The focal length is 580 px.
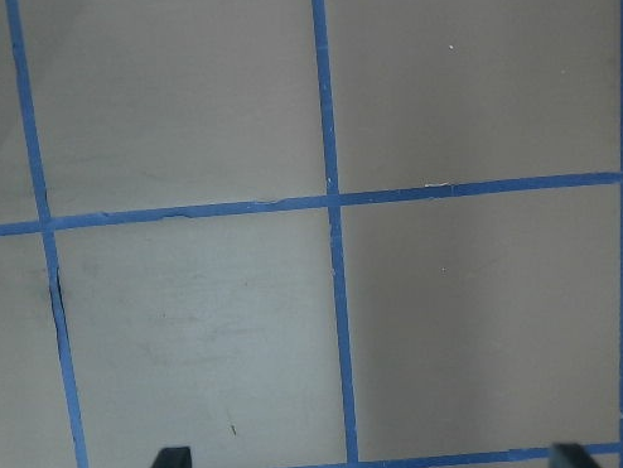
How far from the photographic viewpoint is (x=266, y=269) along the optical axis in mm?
493

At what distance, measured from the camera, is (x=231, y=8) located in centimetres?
46.6

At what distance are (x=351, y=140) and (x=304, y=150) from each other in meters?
0.039

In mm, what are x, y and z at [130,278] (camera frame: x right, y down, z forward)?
(-153, 38, 498)

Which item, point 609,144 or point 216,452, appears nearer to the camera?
point 609,144

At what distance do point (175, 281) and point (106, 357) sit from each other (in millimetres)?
92

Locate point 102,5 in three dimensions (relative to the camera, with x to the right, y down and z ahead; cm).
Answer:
(-16.5, -18.1, 46.9)

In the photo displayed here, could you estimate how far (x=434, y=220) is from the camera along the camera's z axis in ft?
1.587

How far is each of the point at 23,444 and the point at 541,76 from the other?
544mm

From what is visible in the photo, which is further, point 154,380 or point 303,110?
point 154,380

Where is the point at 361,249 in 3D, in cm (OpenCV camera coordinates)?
(4.2, 1.3, 48.9)

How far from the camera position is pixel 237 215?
488 mm

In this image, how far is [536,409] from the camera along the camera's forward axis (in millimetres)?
502

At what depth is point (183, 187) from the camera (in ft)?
1.595

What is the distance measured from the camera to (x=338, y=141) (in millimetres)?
477

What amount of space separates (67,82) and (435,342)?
0.373 metres

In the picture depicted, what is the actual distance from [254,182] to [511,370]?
10.74 inches

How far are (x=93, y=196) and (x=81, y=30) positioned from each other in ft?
0.432

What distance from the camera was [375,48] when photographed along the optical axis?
1.532ft

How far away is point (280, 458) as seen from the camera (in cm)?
51.6
